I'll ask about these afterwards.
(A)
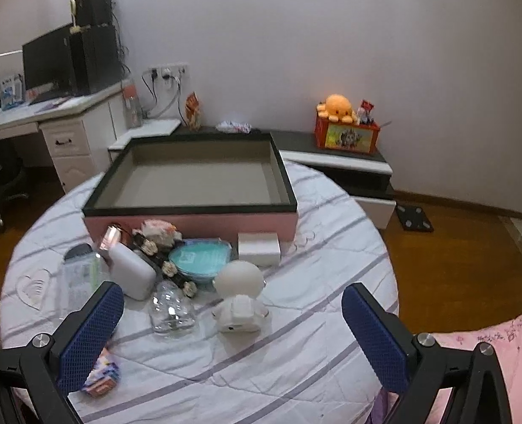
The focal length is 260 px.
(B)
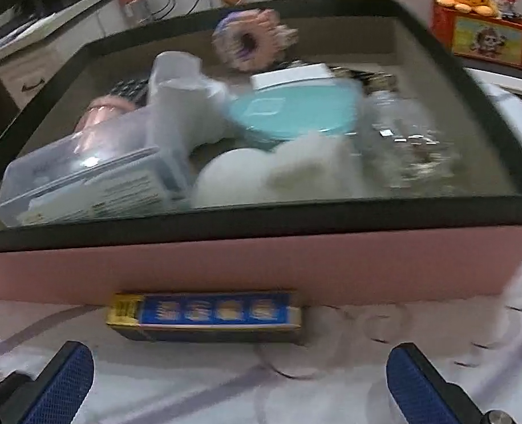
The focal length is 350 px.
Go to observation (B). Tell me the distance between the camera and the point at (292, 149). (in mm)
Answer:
125 mm
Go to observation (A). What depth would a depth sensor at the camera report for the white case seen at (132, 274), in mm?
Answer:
244 mm
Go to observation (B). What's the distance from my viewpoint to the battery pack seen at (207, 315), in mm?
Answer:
127 mm
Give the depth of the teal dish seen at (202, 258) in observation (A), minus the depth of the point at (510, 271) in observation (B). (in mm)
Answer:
165 mm
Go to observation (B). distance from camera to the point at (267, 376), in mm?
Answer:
123 mm
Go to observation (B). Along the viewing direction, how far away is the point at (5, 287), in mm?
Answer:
150 mm
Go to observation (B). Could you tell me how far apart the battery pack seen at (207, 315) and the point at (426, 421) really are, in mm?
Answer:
86 mm
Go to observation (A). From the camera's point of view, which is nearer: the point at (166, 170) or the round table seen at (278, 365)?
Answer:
The round table seen at (278, 365)
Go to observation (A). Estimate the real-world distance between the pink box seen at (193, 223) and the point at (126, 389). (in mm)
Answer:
206 mm
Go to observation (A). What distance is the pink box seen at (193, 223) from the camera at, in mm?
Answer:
311 mm
